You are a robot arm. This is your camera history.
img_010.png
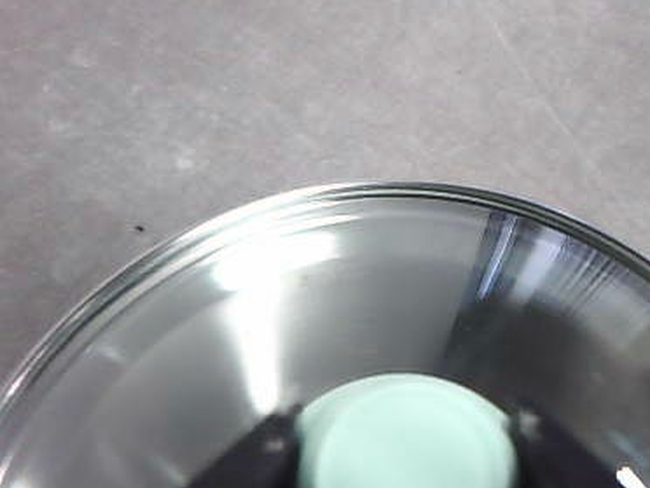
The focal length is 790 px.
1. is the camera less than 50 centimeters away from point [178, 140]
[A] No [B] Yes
B
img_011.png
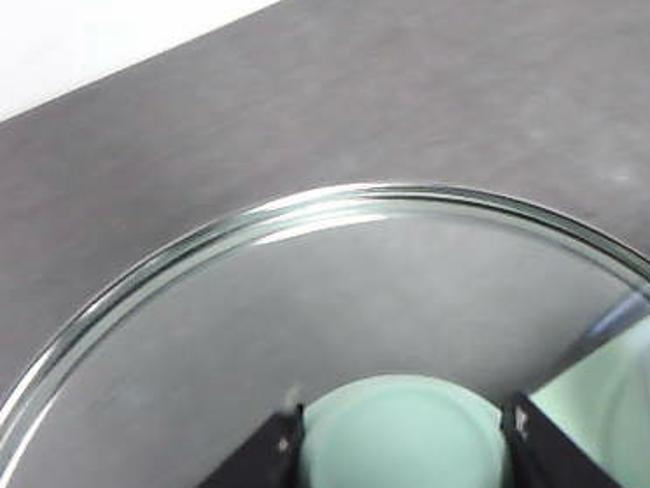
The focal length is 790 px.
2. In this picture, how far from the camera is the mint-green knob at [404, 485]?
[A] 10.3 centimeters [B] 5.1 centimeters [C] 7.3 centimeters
A
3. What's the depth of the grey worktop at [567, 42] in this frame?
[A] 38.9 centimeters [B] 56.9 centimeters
B
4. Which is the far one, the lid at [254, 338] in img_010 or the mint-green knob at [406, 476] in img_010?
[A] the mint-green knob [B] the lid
B
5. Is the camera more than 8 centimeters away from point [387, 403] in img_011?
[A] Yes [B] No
A
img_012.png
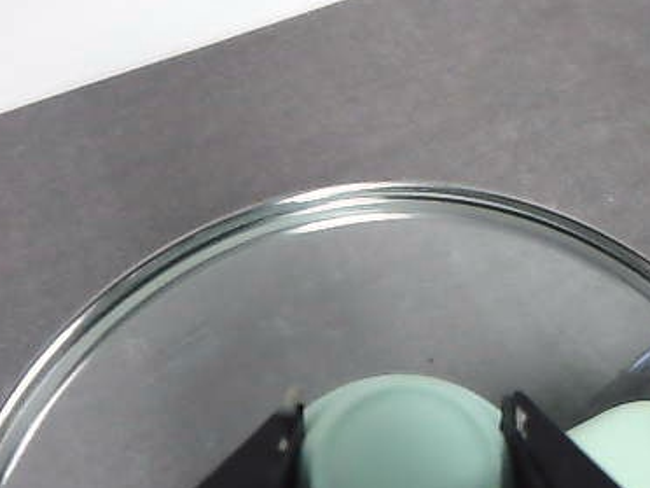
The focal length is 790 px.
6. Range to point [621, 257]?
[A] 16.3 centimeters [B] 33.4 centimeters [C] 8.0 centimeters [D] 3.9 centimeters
A
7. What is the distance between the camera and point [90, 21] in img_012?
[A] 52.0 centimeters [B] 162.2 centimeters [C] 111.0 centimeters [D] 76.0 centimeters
A
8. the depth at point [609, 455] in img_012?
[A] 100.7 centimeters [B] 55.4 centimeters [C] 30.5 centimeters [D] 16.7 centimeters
C
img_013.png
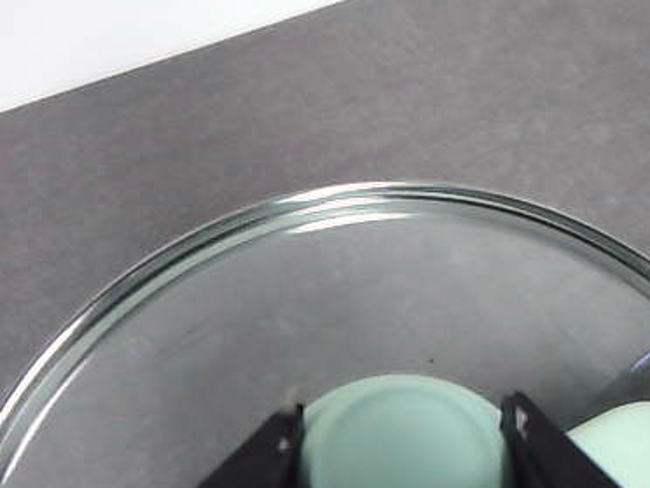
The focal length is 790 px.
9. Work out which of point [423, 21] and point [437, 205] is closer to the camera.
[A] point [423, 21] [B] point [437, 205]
B
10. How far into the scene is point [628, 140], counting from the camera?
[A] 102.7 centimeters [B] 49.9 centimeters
B
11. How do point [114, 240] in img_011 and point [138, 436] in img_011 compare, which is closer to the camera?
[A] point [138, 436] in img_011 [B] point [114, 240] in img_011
A
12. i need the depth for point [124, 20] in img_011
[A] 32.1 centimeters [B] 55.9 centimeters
B
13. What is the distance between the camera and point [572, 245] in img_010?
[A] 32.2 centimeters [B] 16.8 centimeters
B
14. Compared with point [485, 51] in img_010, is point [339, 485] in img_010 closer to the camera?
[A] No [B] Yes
B
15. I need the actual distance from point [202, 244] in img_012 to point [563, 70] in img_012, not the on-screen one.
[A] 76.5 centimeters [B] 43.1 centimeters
B
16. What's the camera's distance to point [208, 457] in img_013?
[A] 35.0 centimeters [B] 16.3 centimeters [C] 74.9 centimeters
A
